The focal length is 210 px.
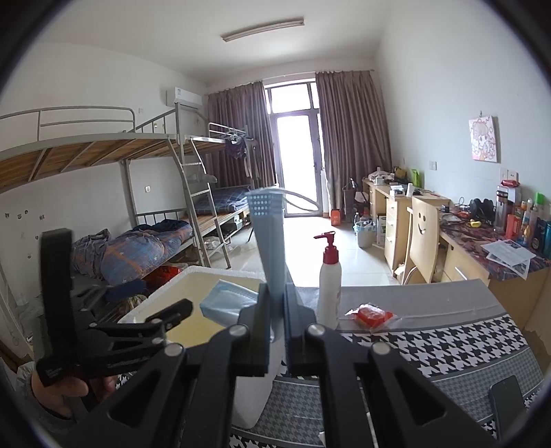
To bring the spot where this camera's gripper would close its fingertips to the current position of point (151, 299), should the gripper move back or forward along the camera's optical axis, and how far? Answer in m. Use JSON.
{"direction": "forward", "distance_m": 0.121}

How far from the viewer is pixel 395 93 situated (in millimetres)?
2125

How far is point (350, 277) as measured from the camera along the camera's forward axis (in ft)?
6.170

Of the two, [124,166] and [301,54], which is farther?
[301,54]

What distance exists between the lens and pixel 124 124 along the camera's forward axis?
1912 mm

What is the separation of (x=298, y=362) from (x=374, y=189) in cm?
268.4

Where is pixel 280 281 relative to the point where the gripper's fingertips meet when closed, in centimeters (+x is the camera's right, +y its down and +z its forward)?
(0.2, -1.2, -1.9)

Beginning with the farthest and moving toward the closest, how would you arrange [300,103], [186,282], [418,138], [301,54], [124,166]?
[300,103], [301,54], [124,166], [418,138], [186,282]

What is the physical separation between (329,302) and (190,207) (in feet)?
5.571

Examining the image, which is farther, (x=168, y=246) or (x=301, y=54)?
(x=301, y=54)

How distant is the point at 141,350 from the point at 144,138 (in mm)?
1786

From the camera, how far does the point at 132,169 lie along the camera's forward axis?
7.087ft

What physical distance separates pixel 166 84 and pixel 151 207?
2083 mm

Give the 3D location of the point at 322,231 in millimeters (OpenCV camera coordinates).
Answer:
(703, -61, 3158)

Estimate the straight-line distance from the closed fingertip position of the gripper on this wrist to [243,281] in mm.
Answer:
177

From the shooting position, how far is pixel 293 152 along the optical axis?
3.658 metres

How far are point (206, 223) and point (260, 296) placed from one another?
8.317 ft

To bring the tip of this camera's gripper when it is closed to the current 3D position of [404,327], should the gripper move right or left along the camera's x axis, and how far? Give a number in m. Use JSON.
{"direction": "right", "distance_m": 0.255}

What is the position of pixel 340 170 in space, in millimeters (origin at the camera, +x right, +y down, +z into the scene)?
(1097, -1103, 3376)

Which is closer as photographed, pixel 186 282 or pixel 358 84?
pixel 186 282

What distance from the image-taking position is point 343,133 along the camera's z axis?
10.381 ft

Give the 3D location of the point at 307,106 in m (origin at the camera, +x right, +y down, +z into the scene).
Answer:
(0.575, -2.346, 3.310)

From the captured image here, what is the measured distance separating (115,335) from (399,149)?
3417mm

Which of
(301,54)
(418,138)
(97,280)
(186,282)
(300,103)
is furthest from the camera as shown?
(300,103)

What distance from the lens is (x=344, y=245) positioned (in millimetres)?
2585

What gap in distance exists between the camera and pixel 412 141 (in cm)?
202.5

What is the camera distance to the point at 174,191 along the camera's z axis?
299.4 cm
